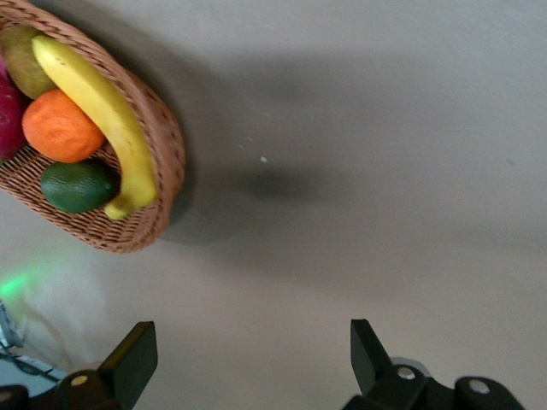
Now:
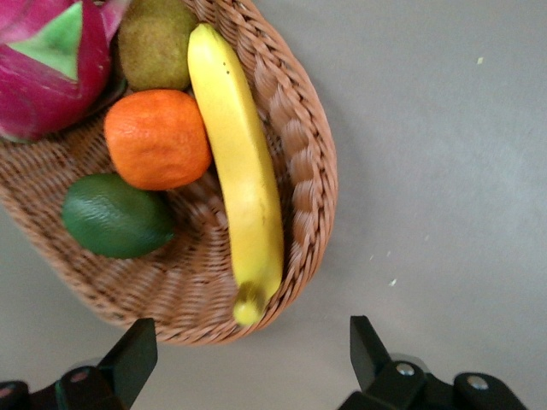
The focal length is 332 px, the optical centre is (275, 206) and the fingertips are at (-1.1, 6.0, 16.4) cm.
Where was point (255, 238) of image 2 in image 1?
[128, 166]
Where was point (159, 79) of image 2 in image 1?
[39, 88]
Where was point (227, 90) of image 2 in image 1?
[70, 75]
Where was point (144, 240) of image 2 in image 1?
[94, 194]
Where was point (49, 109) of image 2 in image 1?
out of view
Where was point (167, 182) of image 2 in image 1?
[78, 152]
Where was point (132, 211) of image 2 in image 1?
[74, 179]
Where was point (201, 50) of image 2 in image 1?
[42, 56]
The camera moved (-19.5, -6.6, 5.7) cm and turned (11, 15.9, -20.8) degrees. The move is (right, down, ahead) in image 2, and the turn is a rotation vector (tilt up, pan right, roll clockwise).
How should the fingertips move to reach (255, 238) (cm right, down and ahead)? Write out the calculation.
Match in image 1: (128, 166)
Lens distortion: small
Without the rotation = (128, 166) rotated by (-11, -15.9, 20.8) degrees = (23, 152)
Shift in x = 23 - 255 = -232 px
Pixels from centre = 23 - 275 = -252 px
Depth = (focal length × move right - pixels from centre × move ahead) / shift = (332 × (-19.5) - (-252) × 5.7) / (-232) = (-6474 - (-1436.4)) / (-232) = -5037.6 / (-232) = 21.7 cm
Right of the camera = (x - centre x) × depth / focal length = (255 - 275) × 21.7 / 332 = -1.3 cm
Down from the camera = (y - centre y) × depth / focal length = (238 - 206) × 21.7 / 332 = 2.1 cm
Offset = (right, down, depth) - fingertips = (-1.3, 2.1, 21.7) - (-1.1, 6.0, 16.4) = (-0.2, -3.9, 5.3) cm
Would closing now pinch that exact spot? no
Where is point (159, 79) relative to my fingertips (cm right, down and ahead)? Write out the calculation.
Match in image 1: (39, 88)
Lens distortion: small
Without the rotation = (39, 88) rotated by (-11, -15.9, 20.8) degrees = (-42, 30)
Shift in x = -42 - 159 = -201 px
Pixels from centre = -42 - 275 = -317 px
Depth = (focal length × move right - pixels from centre × move ahead) / shift = (332 × (-19.5) - (-317) × 5.7) / (-201) = (-6474 - (-1806.9)) / (-201) = -4667.1 / (-201) = 23.2 cm
Right of the camera = (x - centre x) × depth / focal length = (159 - 275) × 23.2 / 332 = -8.1 cm
Down from the camera = (y - centre y) × depth / focal length = (79 - 206) × 23.2 / 332 = -8.9 cm
Offset = (right, down, depth) - fingertips = (-8.1, -8.9, 23.2) - (-1.1, 6.0, 16.4) = (-7.0, -14.9, 6.8) cm
Would closing now pinch that exact spot? no
